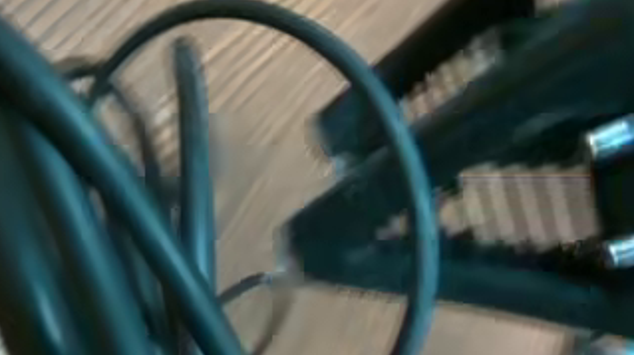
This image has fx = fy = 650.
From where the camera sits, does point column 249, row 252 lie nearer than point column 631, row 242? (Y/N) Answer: N
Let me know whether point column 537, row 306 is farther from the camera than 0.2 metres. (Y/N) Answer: N
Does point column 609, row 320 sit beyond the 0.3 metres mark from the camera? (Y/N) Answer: N
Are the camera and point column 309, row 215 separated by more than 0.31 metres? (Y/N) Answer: N
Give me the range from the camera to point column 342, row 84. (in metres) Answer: Somewhere near 0.508 metres.
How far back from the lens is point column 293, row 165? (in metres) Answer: 0.447 metres, roughly.
